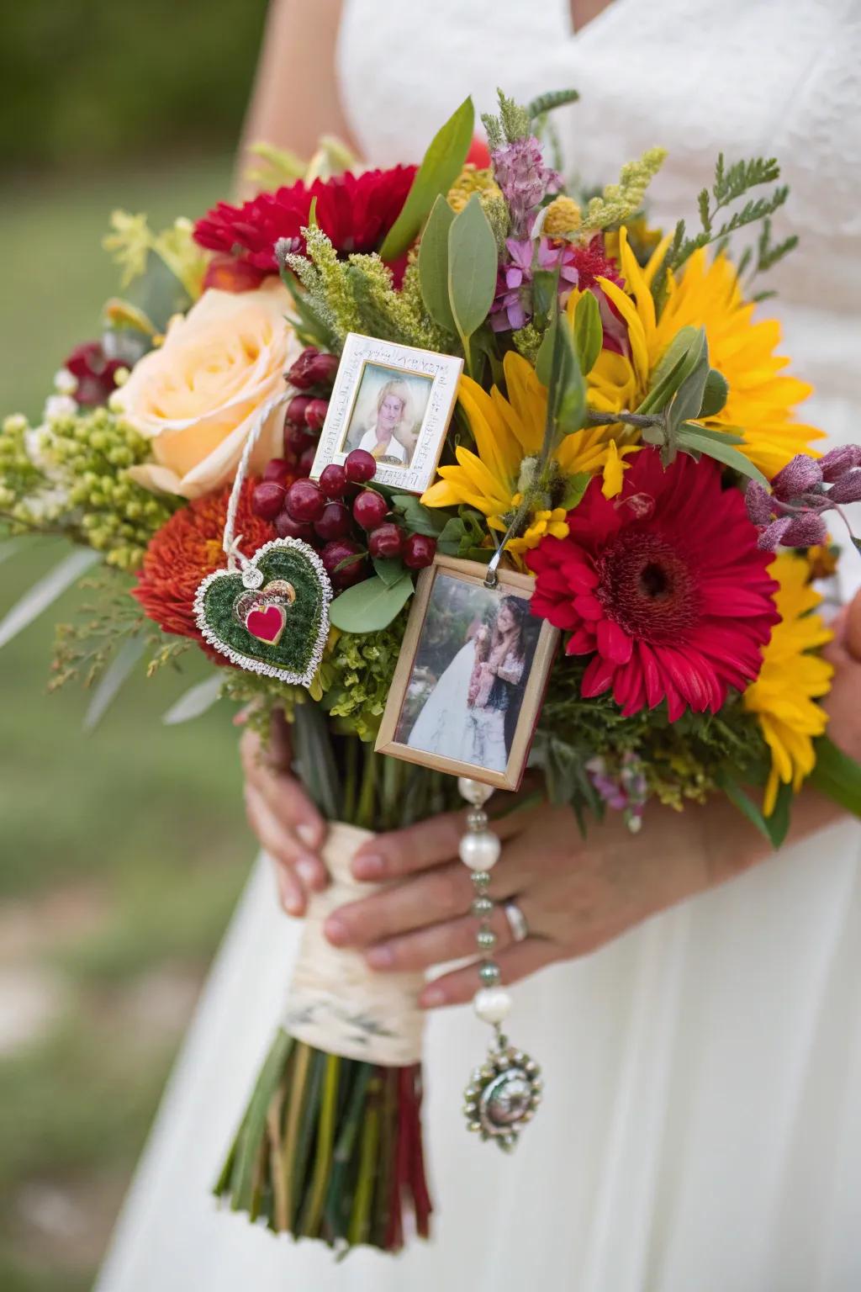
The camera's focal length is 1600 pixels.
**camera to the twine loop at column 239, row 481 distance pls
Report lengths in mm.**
Around 599 millimetres.

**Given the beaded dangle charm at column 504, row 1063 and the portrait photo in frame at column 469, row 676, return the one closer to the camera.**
The nearer one is the portrait photo in frame.

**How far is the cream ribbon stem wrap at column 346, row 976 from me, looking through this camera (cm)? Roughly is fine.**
Roughly 74 centimetres.

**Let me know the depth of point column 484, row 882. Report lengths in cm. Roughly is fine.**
I'd say 70 centimetres.

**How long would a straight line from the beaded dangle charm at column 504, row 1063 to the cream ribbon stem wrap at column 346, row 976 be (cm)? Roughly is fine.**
About 8 centimetres apart.

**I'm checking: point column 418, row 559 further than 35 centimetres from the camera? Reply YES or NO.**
YES.

